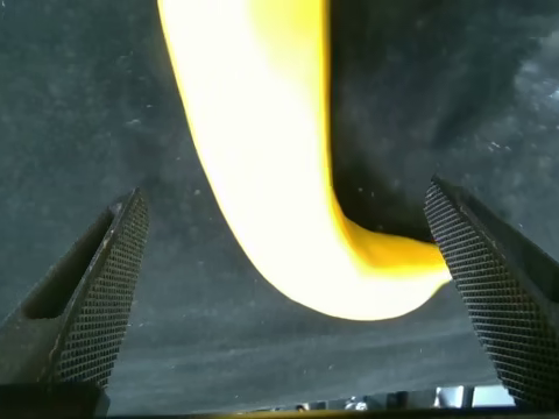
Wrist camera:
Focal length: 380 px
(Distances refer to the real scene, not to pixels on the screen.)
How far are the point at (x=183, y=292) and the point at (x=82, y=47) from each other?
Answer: 4.6 inches
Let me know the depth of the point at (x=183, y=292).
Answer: 7.0 inches
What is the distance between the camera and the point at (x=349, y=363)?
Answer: 10.6 inches
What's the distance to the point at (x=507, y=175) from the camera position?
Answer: 5.9 inches
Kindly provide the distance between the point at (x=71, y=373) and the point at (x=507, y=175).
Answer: 6.2 inches
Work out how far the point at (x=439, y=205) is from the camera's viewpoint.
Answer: 4.5 inches
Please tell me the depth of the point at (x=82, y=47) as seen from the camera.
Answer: 3.6 inches
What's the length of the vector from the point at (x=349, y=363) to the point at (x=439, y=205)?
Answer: 7.5 inches
